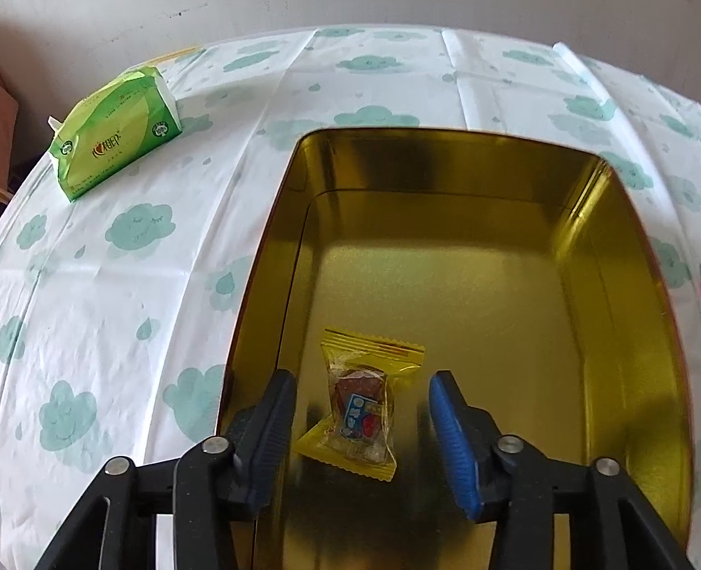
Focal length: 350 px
[request] Which is closer: pixel (97, 175), pixel (428, 198)?
[reply] pixel (428, 198)
[request] Estimate the distance between the camera and pixel (422, 79).
[reply] 283mm
[request] So how far is pixel (422, 79) from pixel (156, 285)?
[reply] 286mm
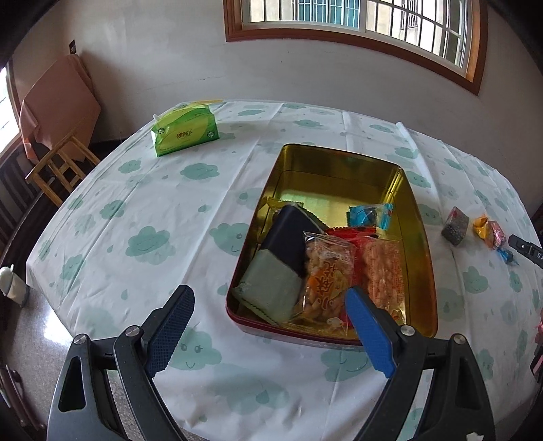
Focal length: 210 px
[request] Which is closer: pixel (214, 132), pixel (232, 315)?
[reply] pixel (232, 315)
[request] Estimate the distance between the camera and pixel (418, 368).
[reply] 45mm
[request] So how far is pixel (418, 368) from pixel (214, 132)?
[reply] 437mm
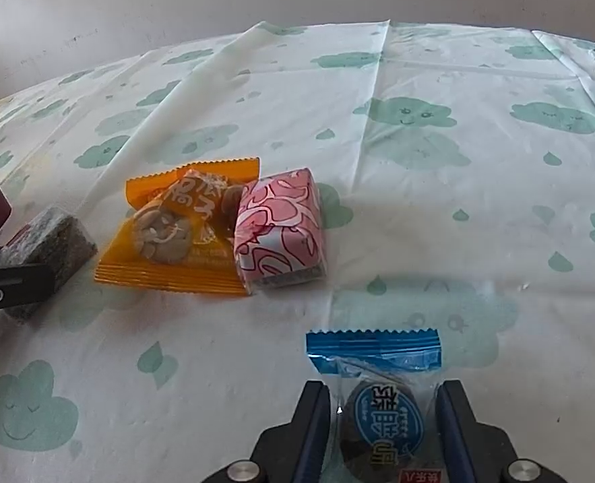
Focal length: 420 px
[request] Which is closer: pixel (154, 374), pixel (571, 361)?
[reply] pixel (571, 361)
[request] Estimate the distance between the camera and pixel (336, 265).
[reply] 170mm
[request] So how far is pixel (131, 260) from pixel (571, 361)?
[reply] 175mm
